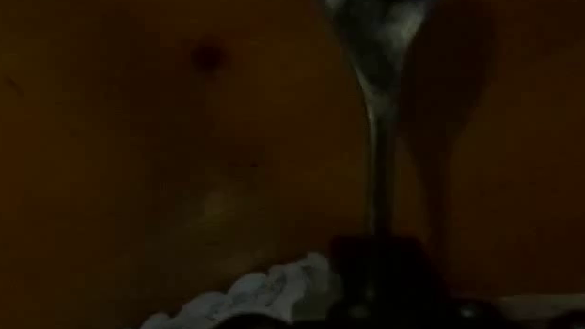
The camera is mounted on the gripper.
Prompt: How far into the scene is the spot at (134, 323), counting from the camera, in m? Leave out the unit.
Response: 0.26

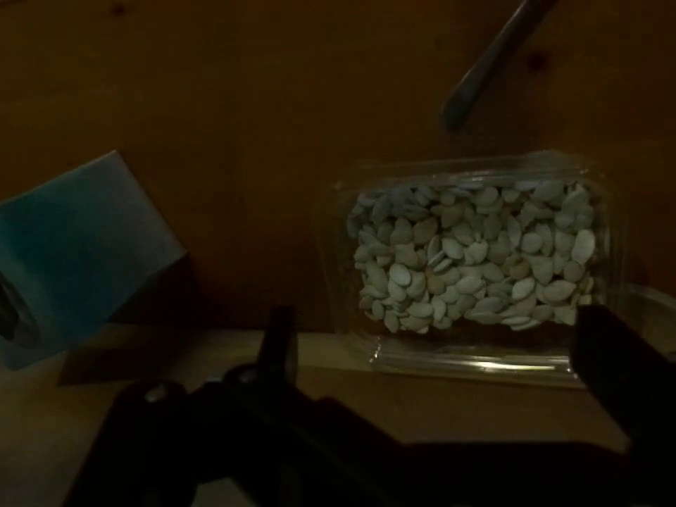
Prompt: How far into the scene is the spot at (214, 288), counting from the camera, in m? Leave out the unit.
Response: 0.50

